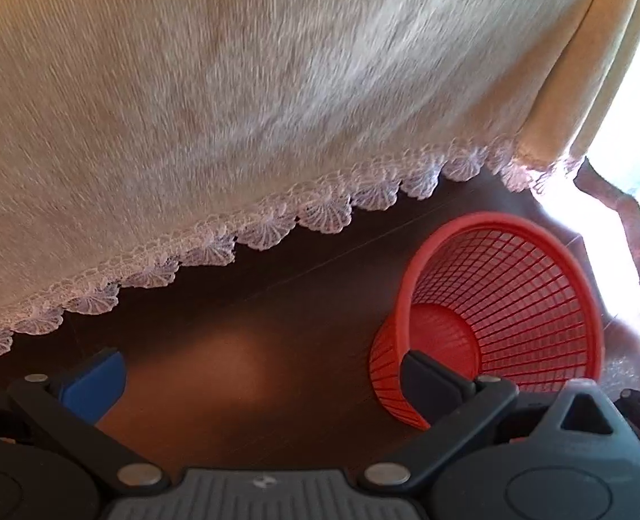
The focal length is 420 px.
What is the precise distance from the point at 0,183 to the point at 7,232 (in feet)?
0.16

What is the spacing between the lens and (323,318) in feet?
1.50

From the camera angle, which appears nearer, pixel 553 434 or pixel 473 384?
pixel 553 434

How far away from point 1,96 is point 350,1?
16.7 cm

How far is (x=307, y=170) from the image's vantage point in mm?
324

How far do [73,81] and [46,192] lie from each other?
0.08m

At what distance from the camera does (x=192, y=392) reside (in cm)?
40.9

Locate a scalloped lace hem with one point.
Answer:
(275, 225)

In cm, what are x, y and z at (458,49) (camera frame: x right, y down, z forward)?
(10.1, -14.5, 25.8)

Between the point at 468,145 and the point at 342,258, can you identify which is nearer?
the point at 468,145

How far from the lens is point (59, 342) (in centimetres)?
39.6

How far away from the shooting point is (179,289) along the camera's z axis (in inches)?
17.25

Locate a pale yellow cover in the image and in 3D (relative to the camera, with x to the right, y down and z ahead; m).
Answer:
[190, 61], at (-0.058, -0.092, 0.172)

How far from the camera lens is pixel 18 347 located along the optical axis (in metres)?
0.38

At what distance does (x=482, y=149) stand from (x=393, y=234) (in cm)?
14.9

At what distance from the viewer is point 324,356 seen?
0.45 m

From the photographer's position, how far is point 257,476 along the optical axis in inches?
2.36

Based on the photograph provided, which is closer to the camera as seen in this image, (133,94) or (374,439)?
(133,94)

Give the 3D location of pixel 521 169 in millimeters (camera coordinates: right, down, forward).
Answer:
(233, -101, 435)
